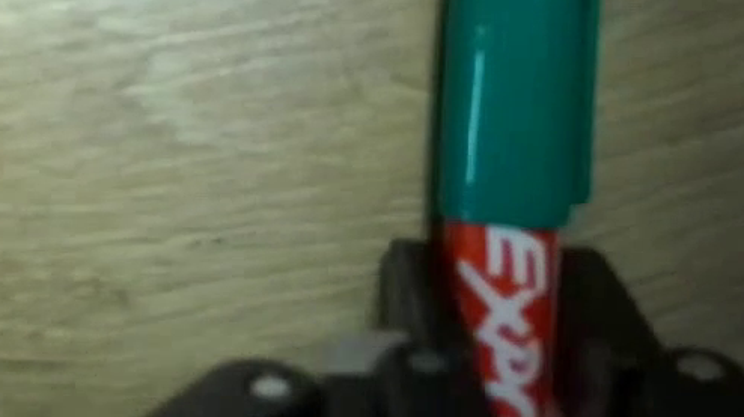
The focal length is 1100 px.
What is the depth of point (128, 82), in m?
0.168
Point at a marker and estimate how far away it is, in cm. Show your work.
Location: (518, 14)
Edge pixels: (435, 151), (590, 158)
Size in the image = sqrt((590 - 435)**2 + (158 - 151)**2) = 155 px
True size ~ 2.2 cm
Distance = focal length * true size / size in the image = 1100 * 2.2 / 155 = 15.6 cm
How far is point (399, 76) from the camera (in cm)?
17.4
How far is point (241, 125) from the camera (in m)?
0.172
